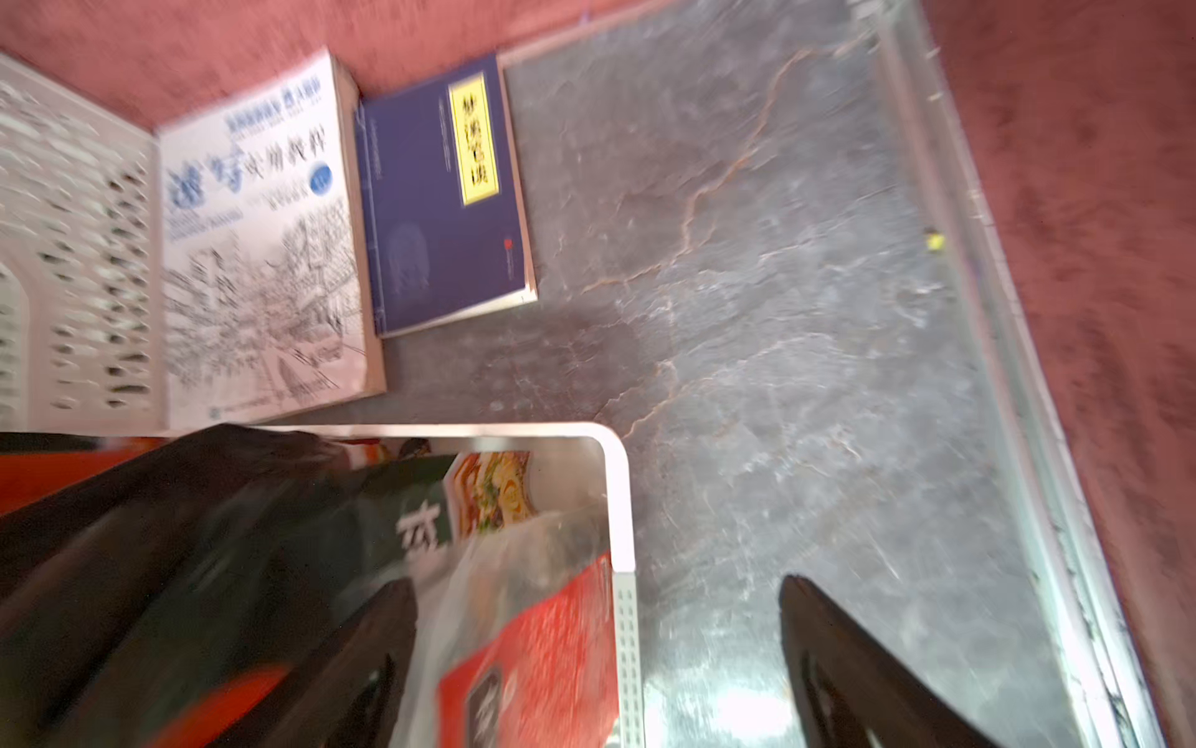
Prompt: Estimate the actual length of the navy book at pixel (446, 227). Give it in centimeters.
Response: Approx. 18.3 centimeters.

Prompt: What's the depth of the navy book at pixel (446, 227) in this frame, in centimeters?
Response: Approx. 31.5 centimeters.

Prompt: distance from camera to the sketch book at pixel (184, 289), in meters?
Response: Approx. 0.351 meters.

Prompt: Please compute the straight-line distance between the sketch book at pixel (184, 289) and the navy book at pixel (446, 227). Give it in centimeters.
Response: Approx. 23.8 centimeters.

